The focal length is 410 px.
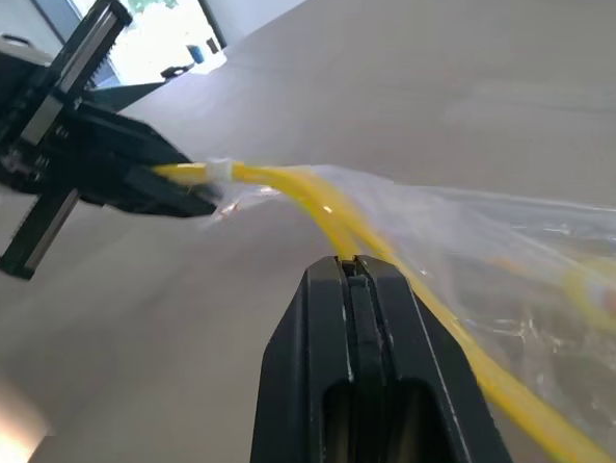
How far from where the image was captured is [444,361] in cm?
6.3

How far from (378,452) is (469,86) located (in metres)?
0.296

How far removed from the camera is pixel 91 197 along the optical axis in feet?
0.605

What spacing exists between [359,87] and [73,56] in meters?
0.251

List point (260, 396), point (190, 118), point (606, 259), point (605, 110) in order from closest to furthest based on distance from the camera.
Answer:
point (260, 396) < point (606, 259) < point (605, 110) < point (190, 118)

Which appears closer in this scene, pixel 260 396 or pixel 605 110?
pixel 260 396

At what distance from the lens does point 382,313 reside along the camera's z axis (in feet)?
0.229

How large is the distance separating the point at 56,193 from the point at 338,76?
11.68 inches

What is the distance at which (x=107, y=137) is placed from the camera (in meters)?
0.176

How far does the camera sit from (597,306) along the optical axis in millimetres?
142

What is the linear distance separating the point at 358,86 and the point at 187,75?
0.351 meters

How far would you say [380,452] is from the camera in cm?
6.4

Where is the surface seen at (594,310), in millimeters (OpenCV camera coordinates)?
(100, 27, 141)

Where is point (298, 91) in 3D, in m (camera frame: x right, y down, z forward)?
(-0.009, -0.140, 0.409)

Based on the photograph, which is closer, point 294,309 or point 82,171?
point 294,309

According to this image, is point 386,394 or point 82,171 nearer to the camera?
point 386,394

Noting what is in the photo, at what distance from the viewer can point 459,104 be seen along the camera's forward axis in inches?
11.30

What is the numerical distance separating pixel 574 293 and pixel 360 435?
12.2cm

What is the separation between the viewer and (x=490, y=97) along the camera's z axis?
0.281 meters

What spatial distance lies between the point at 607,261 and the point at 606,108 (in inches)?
4.88

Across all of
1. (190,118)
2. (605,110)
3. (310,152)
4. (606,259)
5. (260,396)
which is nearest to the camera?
(260,396)

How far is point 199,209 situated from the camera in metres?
0.192

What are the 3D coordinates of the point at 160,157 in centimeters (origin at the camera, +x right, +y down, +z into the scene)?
(-6.6, -3.3, 18.4)
